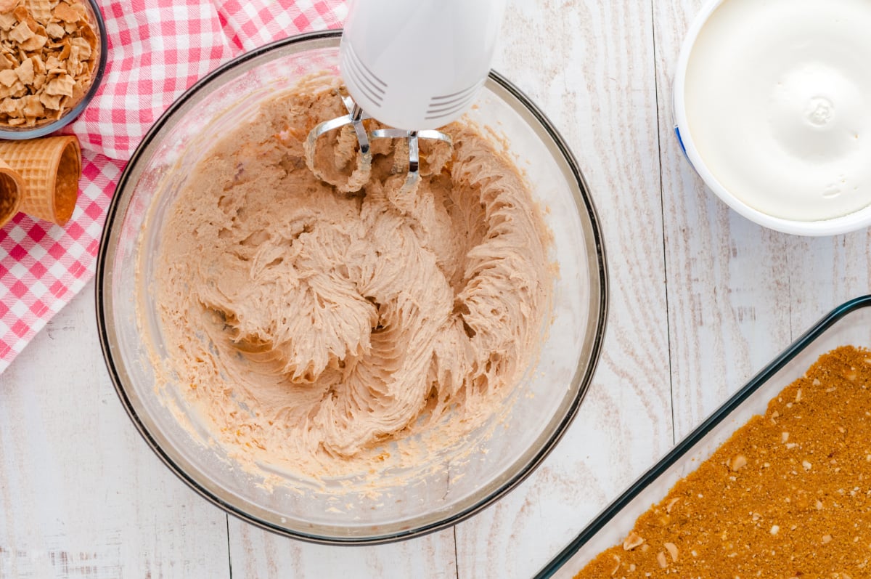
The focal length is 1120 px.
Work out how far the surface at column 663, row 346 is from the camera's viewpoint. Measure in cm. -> Its depth is about 63.0 centimetres.
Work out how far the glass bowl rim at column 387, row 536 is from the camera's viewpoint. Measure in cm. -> Its depth is about 55.6 centimetres.
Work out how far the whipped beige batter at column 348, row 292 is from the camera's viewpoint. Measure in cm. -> Its depth is about 58.0 centimetres.
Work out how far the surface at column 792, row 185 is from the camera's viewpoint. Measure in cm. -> Its depth is about 59.4 centimetres.
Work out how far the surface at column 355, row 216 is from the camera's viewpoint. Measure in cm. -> Its depth is about 58.0 centimetres.
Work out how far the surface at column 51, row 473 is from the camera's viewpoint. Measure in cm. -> Its depth is about 61.1 centimetres.
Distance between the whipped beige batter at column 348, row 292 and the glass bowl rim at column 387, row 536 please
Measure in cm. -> Estimated: 12.5 centimetres.
